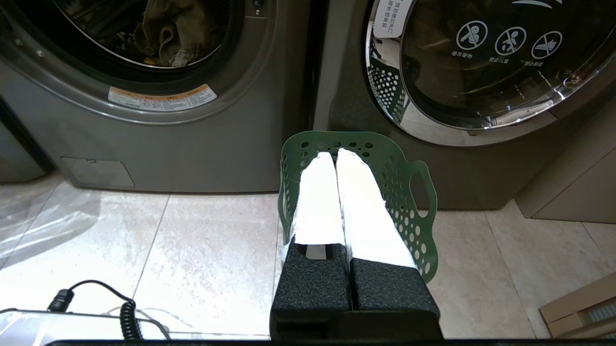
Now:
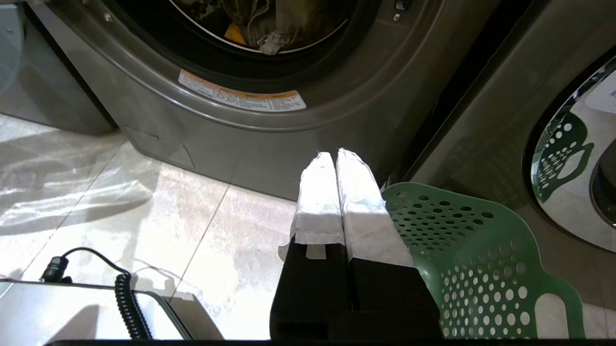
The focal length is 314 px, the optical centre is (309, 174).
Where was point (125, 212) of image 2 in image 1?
[71, 239]
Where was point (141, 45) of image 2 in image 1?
[72, 73]
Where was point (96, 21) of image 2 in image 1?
[29, 58]
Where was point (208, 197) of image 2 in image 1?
[151, 209]
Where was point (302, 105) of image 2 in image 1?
[213, 96]
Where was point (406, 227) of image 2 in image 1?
hidden
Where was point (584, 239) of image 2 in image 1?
[431, 142]
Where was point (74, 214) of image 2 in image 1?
[16, 253]
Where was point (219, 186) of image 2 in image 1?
[160, 198]
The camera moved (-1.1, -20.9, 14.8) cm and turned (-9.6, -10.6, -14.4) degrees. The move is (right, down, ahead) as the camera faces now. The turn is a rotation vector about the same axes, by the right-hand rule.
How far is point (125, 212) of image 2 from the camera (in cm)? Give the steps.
Match in image 1: (71, 239)
Lens distortion: small
Corrected for the turn = (71, 239) rotated by (9.6, 10.6, 14.4) degrees = (151, 135)
Parallax in y = 135 - 212 = -77 px
Pixels from centre = 135 - 174 = -39 px
Depth = (focal length * move down - pixels from centre * move ahead) / parallax = (314 * (-20.9) - (-39) * 14.8) / (-77) = (-6562.6 - (-577.2)) / (-77) = -5985.4 / (-77) = 77.7 cm
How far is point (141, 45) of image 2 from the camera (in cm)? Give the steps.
Match in image 1: (72, 73)
Lens distortion: small
Corrected for the turn = (72, 73) rotated by (9.6, 10.6, 14.4) degrees = (174, -23)
Parallax in y = -23 - 45 = -68 px
Pixels from centre = -23 - 174 = -197 px
Depth = (focal length * move down - pixels from centre * move ahead) / parallax = (314 * (-20.9) - (-197) * 14.8) / (-68) = (-6562.6 - (-2915.6)) / (-68) = -3647 / (-68) = 53.6 cm
